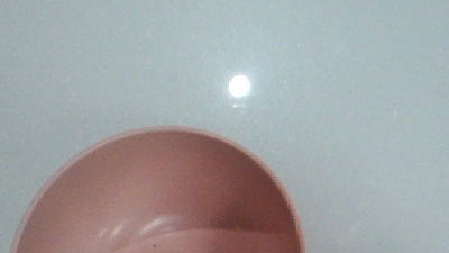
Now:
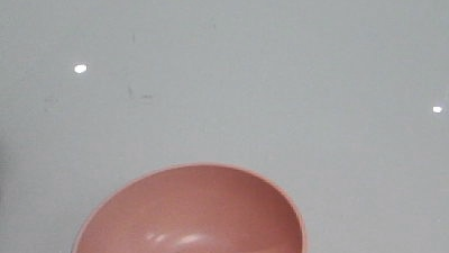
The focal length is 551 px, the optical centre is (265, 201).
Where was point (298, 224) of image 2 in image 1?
[296, 241]
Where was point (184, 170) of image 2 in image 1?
[145, 136]
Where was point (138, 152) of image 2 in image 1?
[94, 54]
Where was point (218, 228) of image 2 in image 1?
[196, 203]
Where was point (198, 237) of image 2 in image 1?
[170, 213]
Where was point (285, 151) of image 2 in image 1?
[290, 59]
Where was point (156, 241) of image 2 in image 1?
[116, 222]
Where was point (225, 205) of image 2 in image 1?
[203, 178]
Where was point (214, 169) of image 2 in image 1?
[186, 138]
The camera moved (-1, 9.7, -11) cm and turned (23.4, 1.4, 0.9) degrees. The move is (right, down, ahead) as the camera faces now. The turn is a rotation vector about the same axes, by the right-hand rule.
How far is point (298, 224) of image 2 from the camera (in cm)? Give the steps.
In image 1: (296, 241)
Lens distortion: small
Corrected for the turn = (296, 241) rotated by (-23.4, -1.4, -0.9) degrees = (288, 488)
Parallax in y = 488 - 224 = 264 px
Pixels from centre = 488 - 201 = 287 px
Depth = (focal length * move down - pixels from centre * move ahead) / parallax = (551 * 9.7 - 287 * (-11)) / 264 = (5344.7 - (-3157)) / 264 = 8501.7 / 264 = 32.2 cm
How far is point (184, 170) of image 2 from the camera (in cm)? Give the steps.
In image 1: (145, 136)
Lens distortion: small
Corrected for the turn = (145, 136) rotated by (-23.4, -1.4, -0.9) degrees = (127, 368)
Parallax in y = 368 - 170 = 198 px
Pixels from centre = 368 - 201 = 167 px
Depth = (focal length * move down - pixels from centre * move ahead) / parallax = (551 * 9.7 - 167 * (-11)) / 198 = (5344.7 - (-1837)) / 198 = 7181.7 / 198 = 36.3 cm
